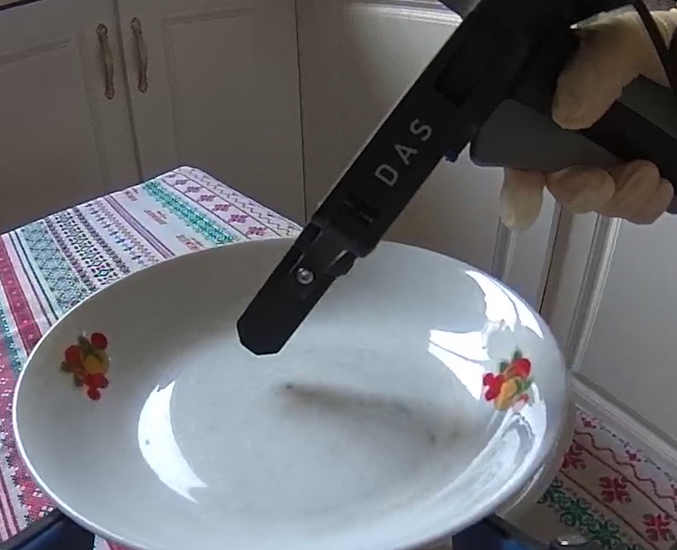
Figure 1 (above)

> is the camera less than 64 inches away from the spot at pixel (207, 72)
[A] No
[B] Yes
[B] Yes
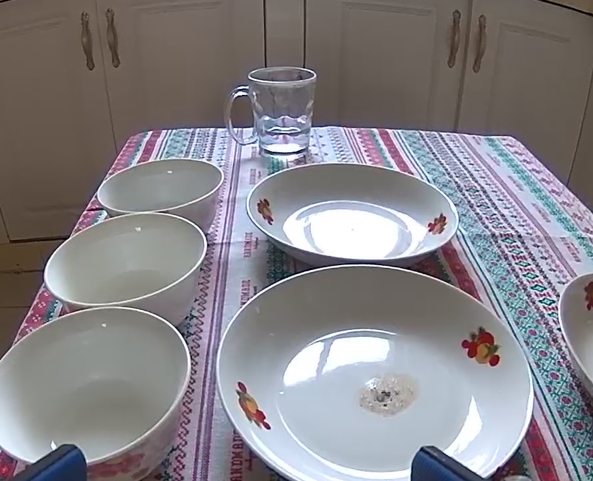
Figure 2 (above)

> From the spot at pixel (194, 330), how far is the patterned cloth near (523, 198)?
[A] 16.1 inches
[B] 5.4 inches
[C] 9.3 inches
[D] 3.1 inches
[A] 16.1 inches
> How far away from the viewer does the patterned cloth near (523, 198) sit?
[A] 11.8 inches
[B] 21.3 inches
[B] 21.3 inches
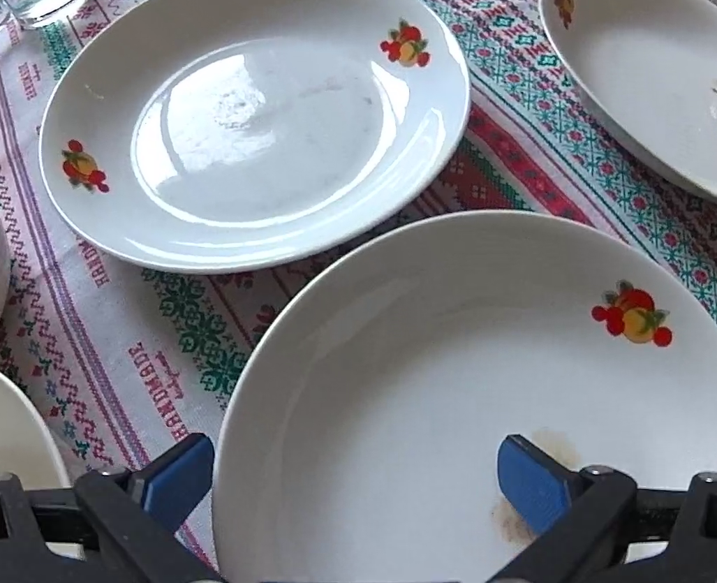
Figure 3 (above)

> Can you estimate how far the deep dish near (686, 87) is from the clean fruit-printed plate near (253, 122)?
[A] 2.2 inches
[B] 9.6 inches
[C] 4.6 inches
[B] 9.6 inches
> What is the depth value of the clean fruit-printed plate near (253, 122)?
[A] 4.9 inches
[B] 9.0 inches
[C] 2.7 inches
[B] 9.0 inches
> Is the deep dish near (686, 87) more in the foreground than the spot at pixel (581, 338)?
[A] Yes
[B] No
[B] No
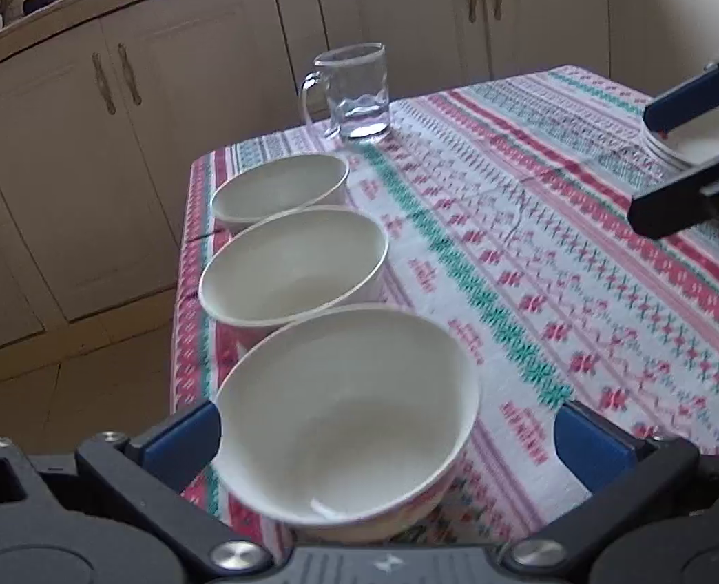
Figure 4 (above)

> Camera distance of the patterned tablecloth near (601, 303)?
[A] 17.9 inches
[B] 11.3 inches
[B] 11.3 inches
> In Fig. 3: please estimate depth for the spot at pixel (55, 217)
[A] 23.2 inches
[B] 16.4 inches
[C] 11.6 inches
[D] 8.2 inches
[D] 8.2 inches
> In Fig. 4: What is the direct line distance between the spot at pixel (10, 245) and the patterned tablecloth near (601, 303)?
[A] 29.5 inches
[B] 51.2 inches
[B] 51.2 inches
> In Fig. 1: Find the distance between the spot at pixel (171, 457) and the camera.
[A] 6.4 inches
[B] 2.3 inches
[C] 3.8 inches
[A] 6.4 inches
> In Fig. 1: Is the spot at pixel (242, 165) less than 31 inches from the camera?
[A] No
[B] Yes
[A] No
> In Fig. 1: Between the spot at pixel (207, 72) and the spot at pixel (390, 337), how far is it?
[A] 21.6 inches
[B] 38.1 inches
[B] 38.1 inches
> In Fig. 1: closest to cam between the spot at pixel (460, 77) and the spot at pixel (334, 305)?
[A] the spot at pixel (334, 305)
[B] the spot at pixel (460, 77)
[B] the spot at pixel (460, 77)
